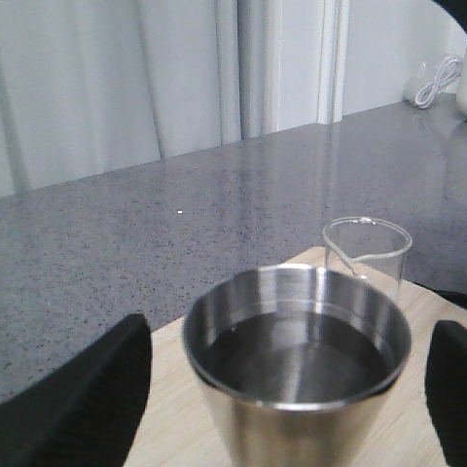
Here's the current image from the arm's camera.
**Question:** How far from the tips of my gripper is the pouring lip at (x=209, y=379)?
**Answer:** Around 33 mm

